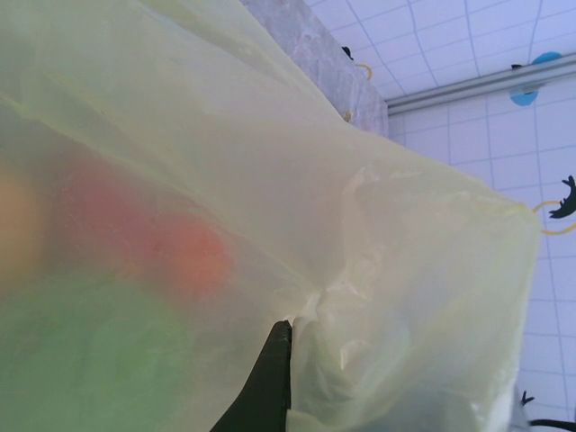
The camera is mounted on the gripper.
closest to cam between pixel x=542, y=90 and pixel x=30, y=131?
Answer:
pixel x=30, y=131
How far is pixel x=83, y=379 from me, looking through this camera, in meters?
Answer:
0.190 m
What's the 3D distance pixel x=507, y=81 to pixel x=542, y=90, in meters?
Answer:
0.068 m
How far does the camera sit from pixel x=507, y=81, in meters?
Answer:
0.708 m
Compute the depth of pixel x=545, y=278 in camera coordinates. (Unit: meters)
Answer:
0.663 m
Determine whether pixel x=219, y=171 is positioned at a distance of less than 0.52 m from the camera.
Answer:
yes
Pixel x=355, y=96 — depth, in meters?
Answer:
0.623 m
